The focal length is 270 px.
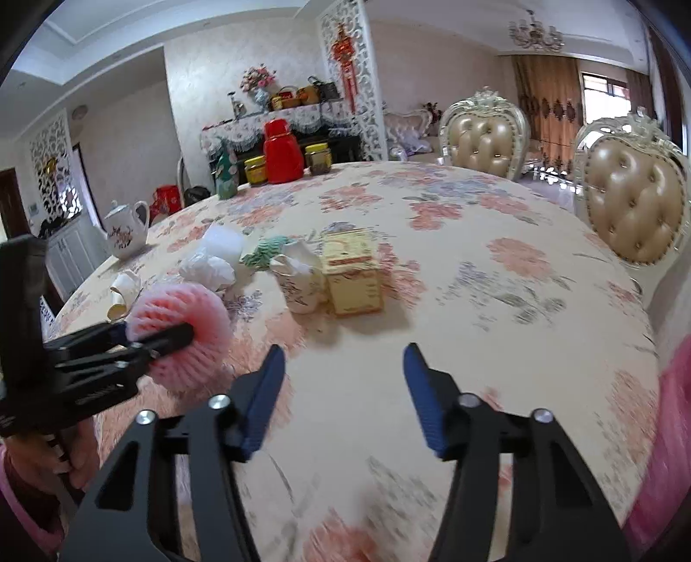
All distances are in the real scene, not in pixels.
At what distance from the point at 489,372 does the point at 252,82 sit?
300.3 cm

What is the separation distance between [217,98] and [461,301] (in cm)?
303.5

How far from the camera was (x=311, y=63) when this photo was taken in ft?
7.468

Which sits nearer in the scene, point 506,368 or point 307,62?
point 506,368

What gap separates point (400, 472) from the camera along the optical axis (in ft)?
0.429

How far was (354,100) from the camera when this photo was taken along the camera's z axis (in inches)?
89.79

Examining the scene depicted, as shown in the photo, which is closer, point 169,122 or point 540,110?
point 169,122

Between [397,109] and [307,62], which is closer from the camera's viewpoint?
[307,62]

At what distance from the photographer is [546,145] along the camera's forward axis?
137.09 inches

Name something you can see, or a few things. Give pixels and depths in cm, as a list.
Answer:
- table (497, 346): 19.7 cm

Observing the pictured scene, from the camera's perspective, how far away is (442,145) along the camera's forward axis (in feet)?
4.157

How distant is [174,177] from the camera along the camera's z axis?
2703 millimetres

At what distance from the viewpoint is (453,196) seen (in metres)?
0.533

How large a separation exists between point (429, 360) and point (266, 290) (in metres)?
0.214

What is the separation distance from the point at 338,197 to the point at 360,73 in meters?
2.296

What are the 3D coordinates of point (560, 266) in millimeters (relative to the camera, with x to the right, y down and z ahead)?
(289, -25, 271)

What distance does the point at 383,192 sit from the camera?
0.604m

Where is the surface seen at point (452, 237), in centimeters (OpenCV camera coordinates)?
(16.1, -7.1, 37.2)
